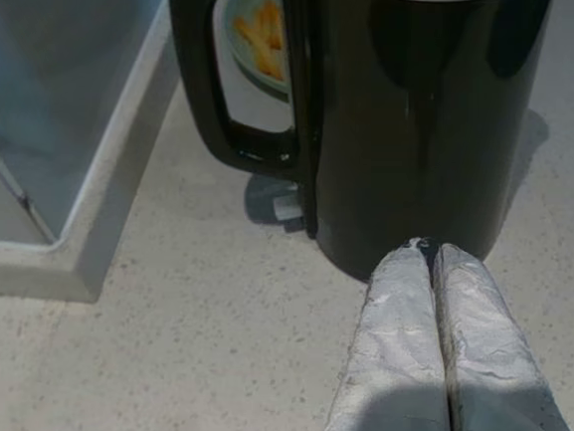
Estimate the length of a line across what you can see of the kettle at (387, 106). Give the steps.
Physical span ≈ 17.4 cm
Edge pixels: (190, 106), (525, 106)
Span in the image = 525 − 190 = 335 px
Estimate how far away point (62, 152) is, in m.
0.409
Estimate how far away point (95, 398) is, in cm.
40.2
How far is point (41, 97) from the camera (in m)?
0.379
